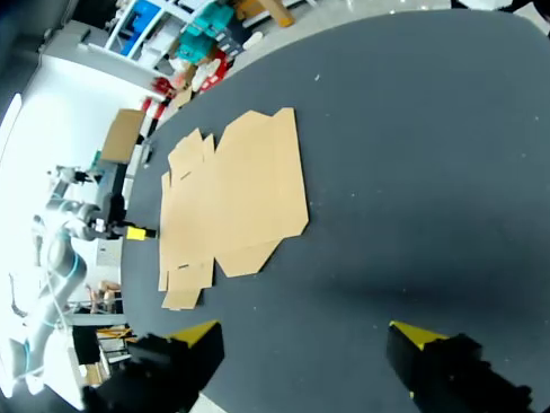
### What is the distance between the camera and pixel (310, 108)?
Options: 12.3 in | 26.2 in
12.3 in

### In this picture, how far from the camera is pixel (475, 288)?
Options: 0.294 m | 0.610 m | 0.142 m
0.142 m

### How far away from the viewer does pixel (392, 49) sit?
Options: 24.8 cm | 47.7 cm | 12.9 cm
24.8 cm

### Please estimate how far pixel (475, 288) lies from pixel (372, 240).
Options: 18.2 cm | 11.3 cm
11.3 cm

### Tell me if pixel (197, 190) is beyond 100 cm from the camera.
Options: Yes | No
No

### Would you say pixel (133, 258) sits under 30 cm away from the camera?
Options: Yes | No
No

